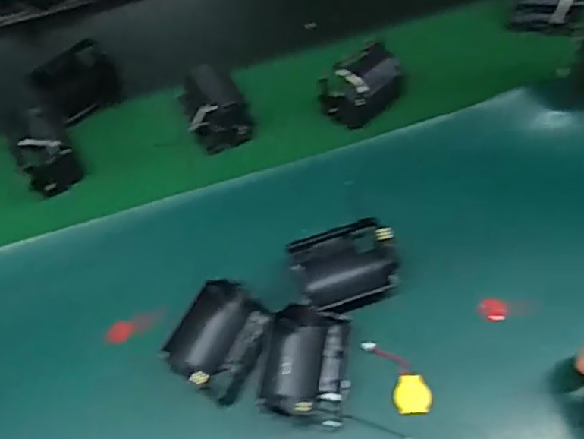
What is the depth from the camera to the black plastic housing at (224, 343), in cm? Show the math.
Edges: (250, 293), (191, 383)
Real size across the view ≈ 7.5 cm
Size in the image = √((250 - 191)² + (383 - 293)²) = 108 px
Focal length ≈ 600 px
Depth = focal length × real size / size in the image = 600 × 7.5 / 108 = 41.7 cm
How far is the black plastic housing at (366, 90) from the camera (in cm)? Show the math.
Edges: (323, 113), (397, 59)
Real size across the view ≈ 8.0 cm
Size in the image = √((397 - 323)² + (113 - 59)²) = 92 px
Depth = focal length × real size / size in the image = 600 × 8.0 / 92 = 52.2 cm
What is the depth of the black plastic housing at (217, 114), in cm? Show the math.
Edges: (199, 65), (230, 148)
Real size across the view ≈ 7.8 cm
Size in the image = √((230 - 199)² + (148 - 65)²) = 89 px
Depth = focal length × real size / size in the image = 600 × 7.8 / 89 = 52.6 cm
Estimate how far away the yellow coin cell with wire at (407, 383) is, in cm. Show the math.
Edges: (372, 341), (414, 414)
Real size across the view ≈ 5.6 cm
Size in the image = √((414 - 372)² + (414 - 341)²) = 84 px
Depth = focal length × real size / size in the image = 600 × 5.6 / 84 = 40.0 cm
